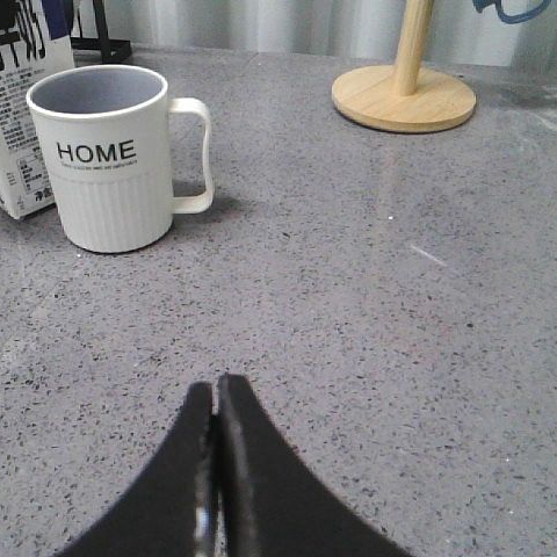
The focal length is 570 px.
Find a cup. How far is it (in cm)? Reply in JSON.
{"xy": [100, 116], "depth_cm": 28.8}
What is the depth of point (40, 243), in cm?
37.5
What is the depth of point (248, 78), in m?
0.592
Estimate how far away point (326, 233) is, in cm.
36.9
